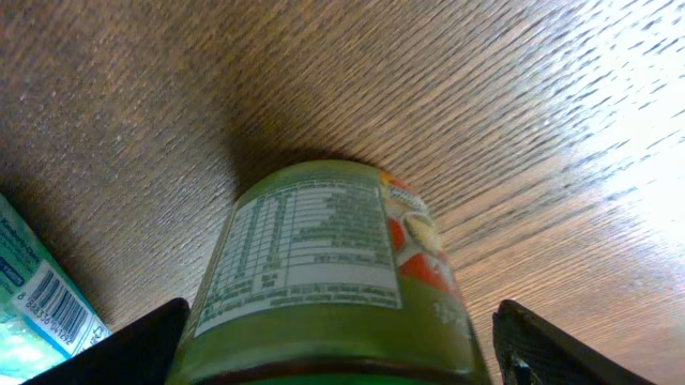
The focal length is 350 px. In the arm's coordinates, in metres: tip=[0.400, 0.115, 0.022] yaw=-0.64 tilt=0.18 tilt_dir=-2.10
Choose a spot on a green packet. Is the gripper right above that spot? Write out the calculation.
Green packet: at (54, 326)
Going straight down, the gripper lands at: (337, 242)
Error right in the picture ~ -0.093 m
Error up in the picture ~ -0.018 m
Picture right, in the arm's axes = (cos(yaw), sin(yaw)) = (cos(-0.64), sin(-0.64)) = (0.802, -0.597)
Picture up, in the arm's axes = (-sin(yaw), cos(yaw)) = (0.597, 0.802)
Move = error right * picture right + error up * picture up = -0.093 * (0.802, -0.597) + (-0.018) * (0.597, 0.802) = (-0.085, 0.041) m
New position = tip + move = (0.400, 0.115) + (-0.085, 0.041) = (0.315, 0.156) m
Distance to move = sqrt((-0.085)**2 + 0.041**2) = 0.094 m
Lined up (within 0.02 m)? 0.094 >= 0.02, so no
